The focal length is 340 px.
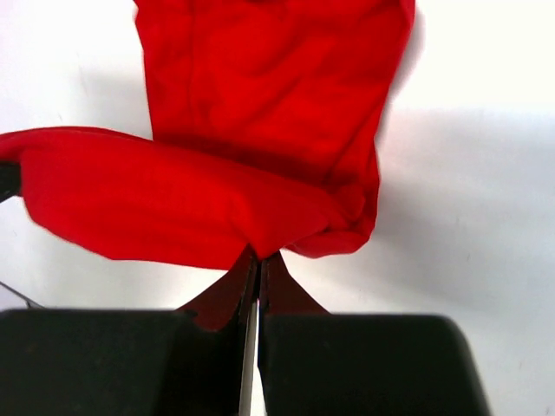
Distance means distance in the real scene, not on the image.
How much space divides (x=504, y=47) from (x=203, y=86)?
21.6 cm

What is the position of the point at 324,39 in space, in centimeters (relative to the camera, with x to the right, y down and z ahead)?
(3.2, -12.0, 23.3)

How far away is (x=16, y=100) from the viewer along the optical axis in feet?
1.423

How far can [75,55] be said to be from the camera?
0.360 metres

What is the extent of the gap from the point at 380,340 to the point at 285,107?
248 mm

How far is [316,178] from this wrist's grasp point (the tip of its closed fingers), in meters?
0.130

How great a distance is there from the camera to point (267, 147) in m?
0.278

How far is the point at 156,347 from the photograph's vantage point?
32 millimetres

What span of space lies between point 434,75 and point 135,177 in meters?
0.195

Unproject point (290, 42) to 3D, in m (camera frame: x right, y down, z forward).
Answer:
(0.009, -0.123, 0.243)

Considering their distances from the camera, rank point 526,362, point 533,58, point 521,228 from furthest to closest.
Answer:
1. point 526,362
2. point 521,228
3. point 533,58

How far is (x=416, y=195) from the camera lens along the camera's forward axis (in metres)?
0.248

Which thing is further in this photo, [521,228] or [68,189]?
[521,228]

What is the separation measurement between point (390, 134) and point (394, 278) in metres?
0.116

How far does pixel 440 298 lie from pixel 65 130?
0.937ft

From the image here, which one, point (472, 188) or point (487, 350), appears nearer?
point (472, 188)

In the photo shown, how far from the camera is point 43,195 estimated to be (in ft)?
0.667

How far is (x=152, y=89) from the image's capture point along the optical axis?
1.017 ft

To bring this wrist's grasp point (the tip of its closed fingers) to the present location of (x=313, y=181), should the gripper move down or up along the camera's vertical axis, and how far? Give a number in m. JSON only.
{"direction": "up", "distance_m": 0.041}

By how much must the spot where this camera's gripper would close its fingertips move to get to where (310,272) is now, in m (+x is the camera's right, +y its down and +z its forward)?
(0.037, 0.038, 0.163)

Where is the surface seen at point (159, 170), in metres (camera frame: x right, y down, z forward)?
(-0.062, -0.022, 0.176)

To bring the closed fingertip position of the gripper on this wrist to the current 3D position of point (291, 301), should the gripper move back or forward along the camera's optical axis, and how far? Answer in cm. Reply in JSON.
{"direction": "back", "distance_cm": 6.6}

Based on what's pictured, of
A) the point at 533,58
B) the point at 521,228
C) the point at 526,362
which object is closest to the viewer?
the point at 533,58

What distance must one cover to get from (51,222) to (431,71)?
25.7 centimetres

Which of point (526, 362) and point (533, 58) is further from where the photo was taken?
point (526, 362)

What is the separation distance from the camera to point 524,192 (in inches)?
8.54

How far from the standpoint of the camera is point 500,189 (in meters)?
0.222
